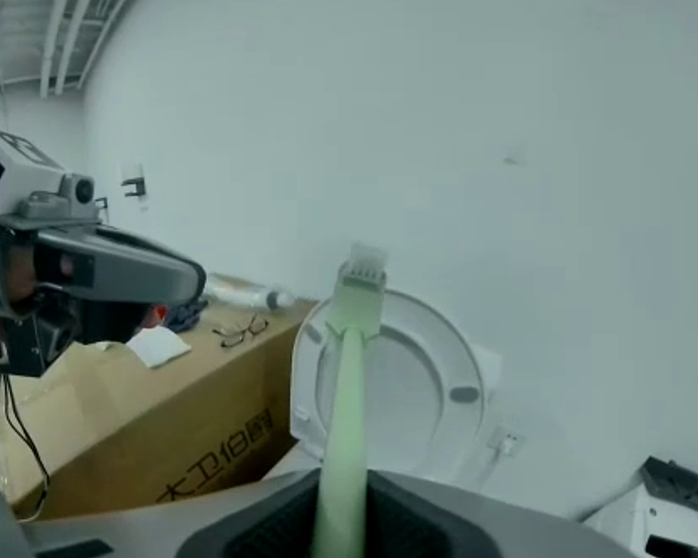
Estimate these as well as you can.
Between the spot at pixel [307, 520] and the spot at pixel [556, 183], the one more in the foreground is the spot at pixel [307, 520].
Looking at the spot at pixel [547, 349] and the spot at pixel [316, 253], the camera sits closer to the spot at pixel [547, 349].
The range from the camera to the spot at pixel [195, 438] is 39 centimeters.
The z-distance from the camera to the spot at pixel [331, 273] is 67 centimeters.
In camera coordinates, the spot at pixel [218, 149] has a depth of 81 centimeters.
The spot at pixel [307, 520] and the spot at pixel [331, 273] are 62 centimeters apart.
